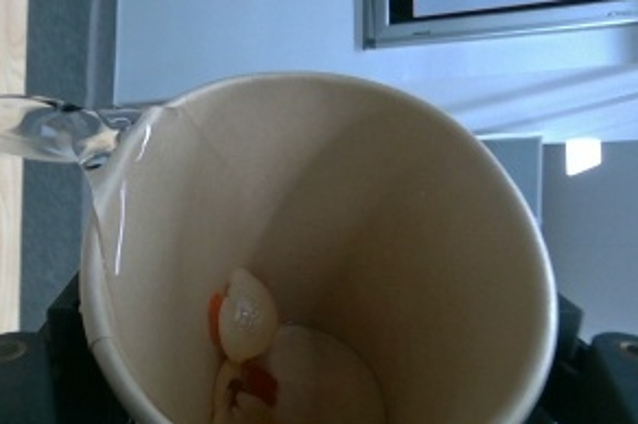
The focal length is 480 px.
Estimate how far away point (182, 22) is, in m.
1.554
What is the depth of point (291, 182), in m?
0.124
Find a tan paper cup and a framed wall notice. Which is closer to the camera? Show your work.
Tan paper cup: at (298, 178), depth ~ 12.3 cm
Framed wall notice: at (433, 3), depth ~ 137.2 cm
Depths: 12.3 < 137.2
Closer to the camera: tan paper cup
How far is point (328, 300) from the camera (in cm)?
15.5
